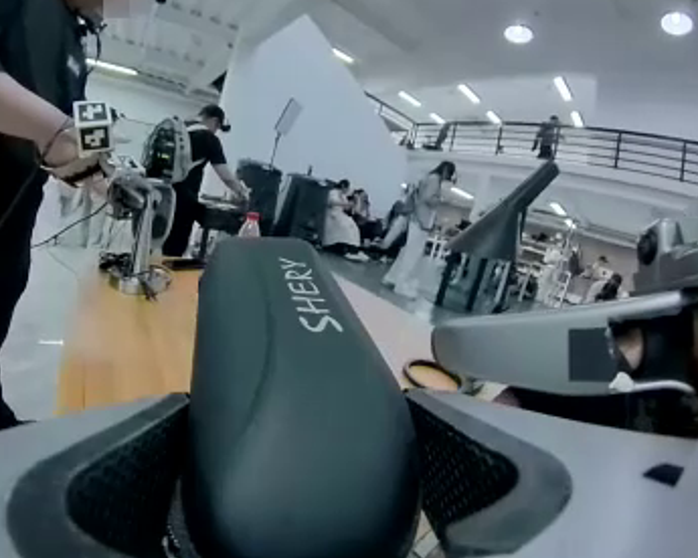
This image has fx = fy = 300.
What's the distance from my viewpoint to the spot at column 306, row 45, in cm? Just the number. 334.9
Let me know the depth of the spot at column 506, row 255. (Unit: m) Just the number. 0.574
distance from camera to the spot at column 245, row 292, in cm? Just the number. 11.5
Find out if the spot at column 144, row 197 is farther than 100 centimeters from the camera No.
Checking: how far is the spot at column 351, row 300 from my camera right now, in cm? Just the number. 108.0
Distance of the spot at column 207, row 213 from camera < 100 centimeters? No.
